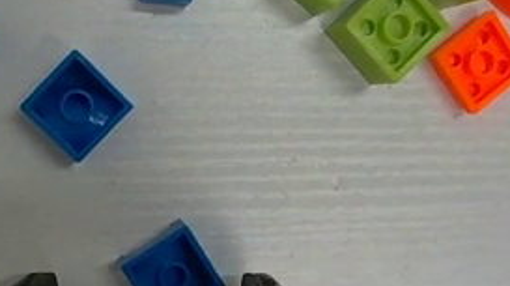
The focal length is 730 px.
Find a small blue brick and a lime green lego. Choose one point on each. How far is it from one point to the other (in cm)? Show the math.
Small blue brick: at (77, 105), depth ≈ 14.2 cm
Lime green lego: at (389, 30), depth ≈ 14.6 cm
Difference across the image ≈ 6.4 cm
Depth difference = 14.6 - 14.2 = 0.4 cm
Total distance = sqrt(difference across the image^2 + depth difference^2) = sqrt(6.4^2 + 0.4^2) = 6.4 cm
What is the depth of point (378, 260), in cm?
16.3
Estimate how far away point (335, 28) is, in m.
0.15
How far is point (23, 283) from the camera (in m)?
0.14
